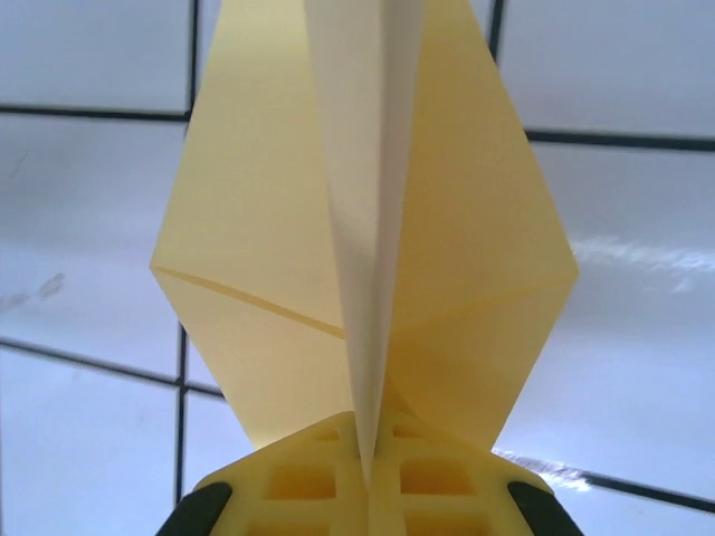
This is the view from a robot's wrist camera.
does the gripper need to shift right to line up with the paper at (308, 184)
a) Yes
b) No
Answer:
b
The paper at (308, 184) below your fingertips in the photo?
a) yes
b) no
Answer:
b
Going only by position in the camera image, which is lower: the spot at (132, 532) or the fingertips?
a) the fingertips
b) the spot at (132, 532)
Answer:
b
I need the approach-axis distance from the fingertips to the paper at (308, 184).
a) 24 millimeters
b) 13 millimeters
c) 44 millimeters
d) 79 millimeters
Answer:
a
